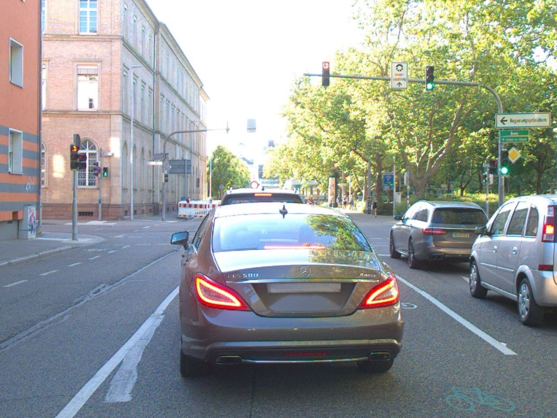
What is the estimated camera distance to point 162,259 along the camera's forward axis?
1881cm

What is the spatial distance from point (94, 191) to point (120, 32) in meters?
8.91

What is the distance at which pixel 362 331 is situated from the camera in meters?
5.60

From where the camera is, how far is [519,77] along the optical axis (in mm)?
46939

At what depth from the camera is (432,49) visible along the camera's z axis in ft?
146

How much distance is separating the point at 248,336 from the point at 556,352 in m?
3.72

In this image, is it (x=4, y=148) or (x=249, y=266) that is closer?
(x=249, y=266)

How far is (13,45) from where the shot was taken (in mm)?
25052

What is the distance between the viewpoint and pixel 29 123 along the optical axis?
26.1 m

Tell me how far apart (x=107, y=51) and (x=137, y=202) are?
1009 cm

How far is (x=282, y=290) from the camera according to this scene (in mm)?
5705

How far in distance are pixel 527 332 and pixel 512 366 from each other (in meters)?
1.95

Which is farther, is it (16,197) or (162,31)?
(162,31)

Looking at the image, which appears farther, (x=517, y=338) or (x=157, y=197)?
(x=157, y=197)

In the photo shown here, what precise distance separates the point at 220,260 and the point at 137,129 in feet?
149

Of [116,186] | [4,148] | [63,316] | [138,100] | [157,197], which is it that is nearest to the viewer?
[63,316]

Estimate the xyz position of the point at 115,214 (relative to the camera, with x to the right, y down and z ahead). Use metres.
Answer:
(-9.42, 0.31, 44.13)

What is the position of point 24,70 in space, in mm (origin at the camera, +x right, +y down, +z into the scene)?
(-8497, -4431, 25528)

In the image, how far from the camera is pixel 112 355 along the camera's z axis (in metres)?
7.52

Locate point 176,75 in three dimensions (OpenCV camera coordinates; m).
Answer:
(-8.92, -11.12, 66.55)

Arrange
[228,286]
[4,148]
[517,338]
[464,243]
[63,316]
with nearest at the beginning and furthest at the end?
[228,286], [517,338], [63,316], [464,243], [4,148]

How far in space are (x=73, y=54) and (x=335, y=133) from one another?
95.9ft

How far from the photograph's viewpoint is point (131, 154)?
1881 inches
